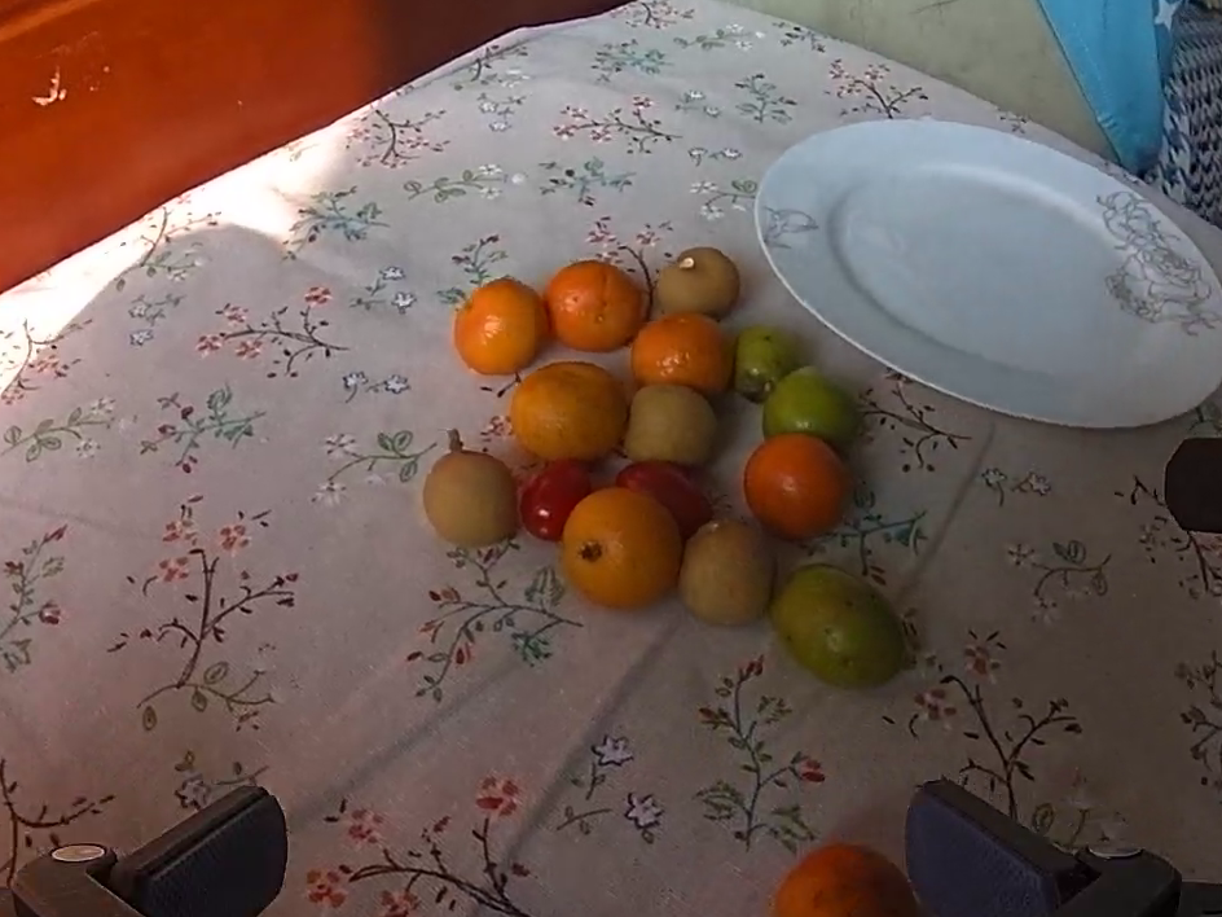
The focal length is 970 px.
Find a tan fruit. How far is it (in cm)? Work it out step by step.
Location: (672, 422)
Edges: (628, 420), (717, 429)
Apparent span = √((717 − 628)² + (429 − 420)²) = 89 px
Actual span ≈ 2.7 cm
Depth = focal length × actual span / apparent span = 970 × 2.7 / 89 = 29.4 cm
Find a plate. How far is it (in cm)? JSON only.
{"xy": [1010, 276], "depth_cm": 35.5}
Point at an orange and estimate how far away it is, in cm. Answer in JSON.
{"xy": [844, 913], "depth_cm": 18.1}
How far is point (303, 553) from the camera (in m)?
0.271
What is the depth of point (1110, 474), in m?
0.297
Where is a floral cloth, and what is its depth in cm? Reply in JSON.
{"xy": [111, 557], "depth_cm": 26.8}
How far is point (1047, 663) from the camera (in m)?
0.248
